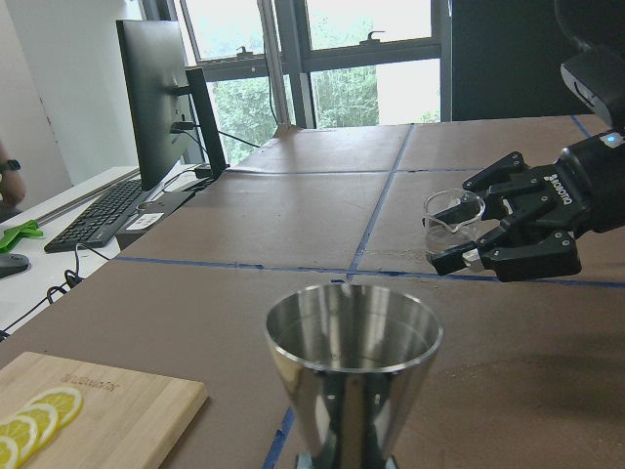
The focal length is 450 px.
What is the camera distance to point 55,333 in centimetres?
56.5

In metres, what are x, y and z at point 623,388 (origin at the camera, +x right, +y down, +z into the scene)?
(0.265, 0.129, 0.385)

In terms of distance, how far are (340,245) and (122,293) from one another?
318mm

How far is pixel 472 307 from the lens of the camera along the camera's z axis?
51.1cm

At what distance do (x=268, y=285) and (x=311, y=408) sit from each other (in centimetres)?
40.2

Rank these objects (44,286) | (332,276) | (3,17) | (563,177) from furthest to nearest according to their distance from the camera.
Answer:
(3,17) → (44,286) → (332,276) → (563,177)

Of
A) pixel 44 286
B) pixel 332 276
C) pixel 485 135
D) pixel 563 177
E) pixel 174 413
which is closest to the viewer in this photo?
pixel 563 177

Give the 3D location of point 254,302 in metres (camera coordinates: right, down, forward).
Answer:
(-0.074, 0.083, 0.574)

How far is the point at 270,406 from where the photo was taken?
41.7 cm

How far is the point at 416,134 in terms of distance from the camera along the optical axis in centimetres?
118.2

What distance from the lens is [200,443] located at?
389 millimetres

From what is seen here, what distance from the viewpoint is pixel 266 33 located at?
1.246 metres

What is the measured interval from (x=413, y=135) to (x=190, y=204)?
60.2 centimetres

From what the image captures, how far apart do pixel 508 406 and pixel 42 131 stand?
7.504 ft

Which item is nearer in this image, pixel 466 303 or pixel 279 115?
pixel 466 303

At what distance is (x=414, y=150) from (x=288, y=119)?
1.514 feet

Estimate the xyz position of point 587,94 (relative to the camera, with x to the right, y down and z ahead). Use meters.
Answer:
(0.187, -0.097, 0.309)

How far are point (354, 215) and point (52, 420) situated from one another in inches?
20.54

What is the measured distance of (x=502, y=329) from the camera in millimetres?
471

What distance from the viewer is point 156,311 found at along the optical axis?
22.96 inches

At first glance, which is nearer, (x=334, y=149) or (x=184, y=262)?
(x=184, y=262)

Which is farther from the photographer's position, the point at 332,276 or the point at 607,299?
the point at 332,276

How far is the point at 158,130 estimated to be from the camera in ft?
3.139
